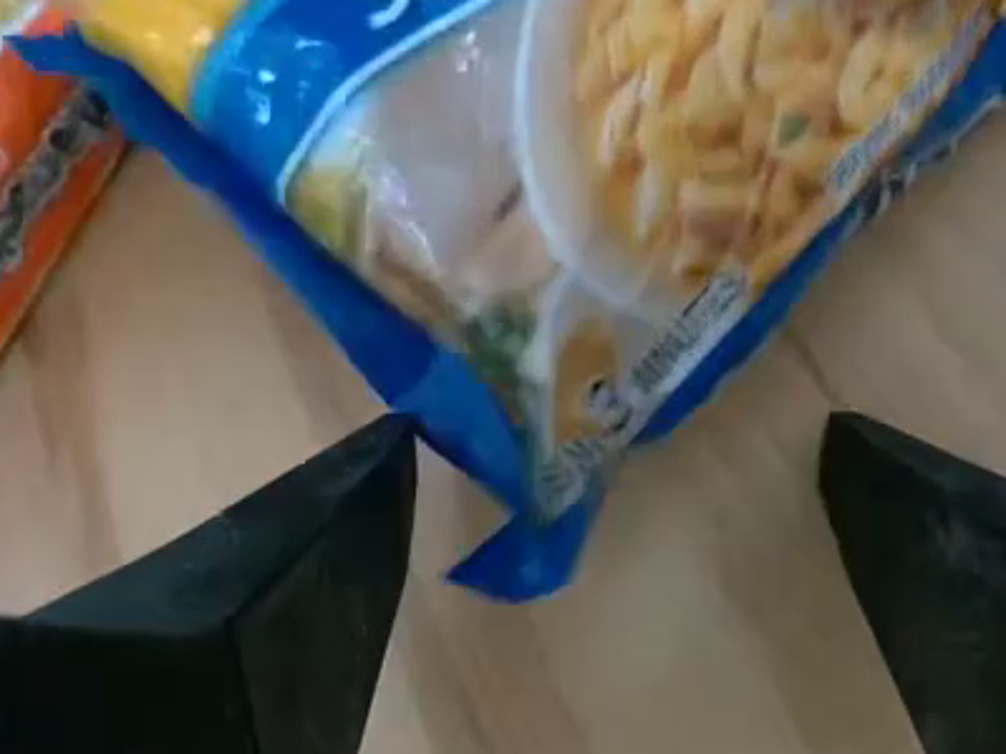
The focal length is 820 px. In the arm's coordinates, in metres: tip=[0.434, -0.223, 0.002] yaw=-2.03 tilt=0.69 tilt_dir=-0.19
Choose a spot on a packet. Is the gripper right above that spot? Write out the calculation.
Packet: pixel (550, 89)
Going straight down, the gripper lands at: (628, 463)
Gap right in the picture: about -0.002 m
Gap up in the picture: about 0.033 m
Picture right, in the arm's axes = (cos(yaw), sin(yaw)) = (cos(-2.03), sin(-2.03)) = (-0.443, -0.896)
Picture up, in the arm's axes = (-sin(yaw), cos(yaw)) = (0.896, -0.443)
Move = gap right * picture right + gap up * picture up = -0.002 * (-0.443, -0.896) + 0.033 * (0.896, -0.443) = (0.030, -0.013) m
New position = tip + move = (0.434, -0.223) + (0.030, -0.013) = (0.464, -0.236) m
Distance to move = sqrt(0.030^2 + (-0.013)^2) = 0.033 m
Lined up (within 0.02 m)? 0.033 >= 0.02, so no
